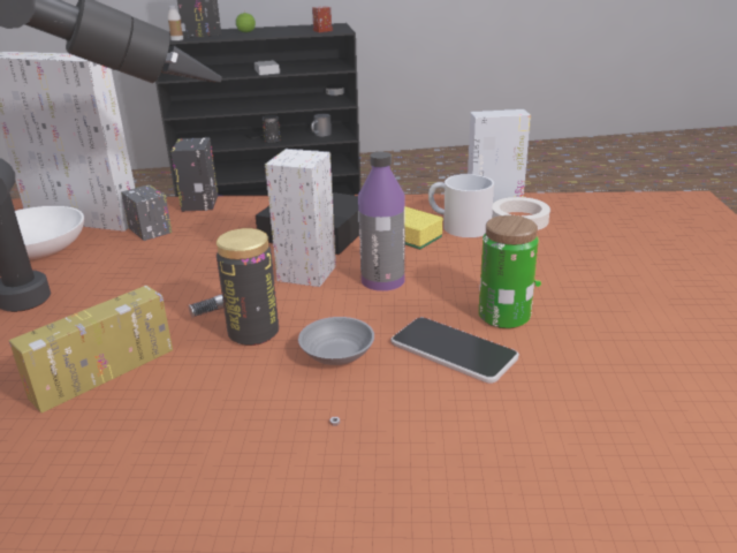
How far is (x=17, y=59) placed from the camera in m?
1.128

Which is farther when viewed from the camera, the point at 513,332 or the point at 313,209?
the point at 313,209

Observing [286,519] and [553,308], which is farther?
[553,308]

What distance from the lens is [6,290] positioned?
96.9 cm

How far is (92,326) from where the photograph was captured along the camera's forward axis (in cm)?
78.9

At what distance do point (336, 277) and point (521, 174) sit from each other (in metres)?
0.434

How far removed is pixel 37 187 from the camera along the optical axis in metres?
1.245

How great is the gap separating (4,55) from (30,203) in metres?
0.266

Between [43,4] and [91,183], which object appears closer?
[43,4]

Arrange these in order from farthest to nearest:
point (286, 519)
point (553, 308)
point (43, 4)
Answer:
point (553, 308) > point (43, 4) > point (286, 519)

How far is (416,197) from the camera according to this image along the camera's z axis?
134.2 centimetres

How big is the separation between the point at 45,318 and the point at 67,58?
17.68 inches

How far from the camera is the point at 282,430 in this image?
74.1 centimetres

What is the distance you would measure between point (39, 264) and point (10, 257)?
0.168 meters

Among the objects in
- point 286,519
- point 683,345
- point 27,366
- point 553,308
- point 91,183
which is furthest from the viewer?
point 91,183

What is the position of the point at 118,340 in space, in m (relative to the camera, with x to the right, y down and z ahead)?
(-0.304, 0.078, 0.820)

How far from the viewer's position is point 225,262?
0.833 meters

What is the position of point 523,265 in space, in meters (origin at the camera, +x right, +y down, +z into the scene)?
(0.197, -0.014, 0.860)

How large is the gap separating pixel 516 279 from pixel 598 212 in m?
0.467

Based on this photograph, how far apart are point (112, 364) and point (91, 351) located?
35 mm

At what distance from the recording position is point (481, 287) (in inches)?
35.58

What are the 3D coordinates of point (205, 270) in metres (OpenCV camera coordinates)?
(-0.262, -0.010, 1.087)

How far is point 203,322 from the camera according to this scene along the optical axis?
3.103 feet
